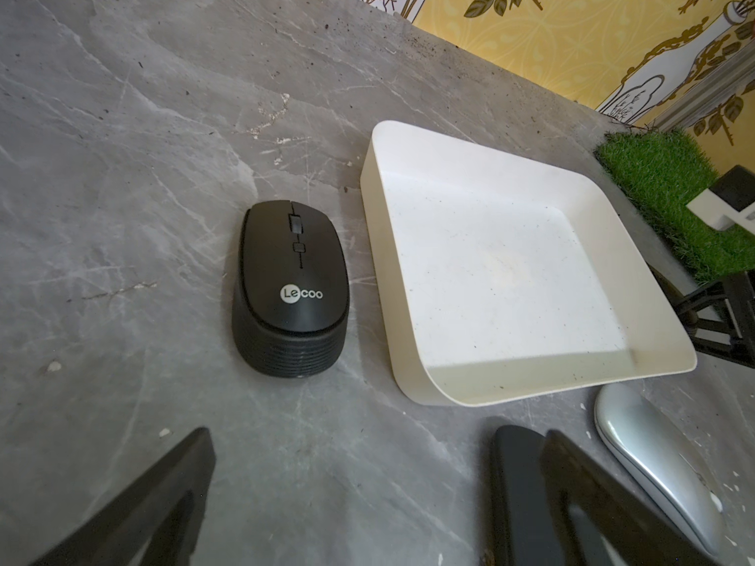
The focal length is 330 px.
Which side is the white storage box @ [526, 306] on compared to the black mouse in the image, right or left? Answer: Right.
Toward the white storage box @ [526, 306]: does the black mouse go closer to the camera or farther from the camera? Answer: Farther.
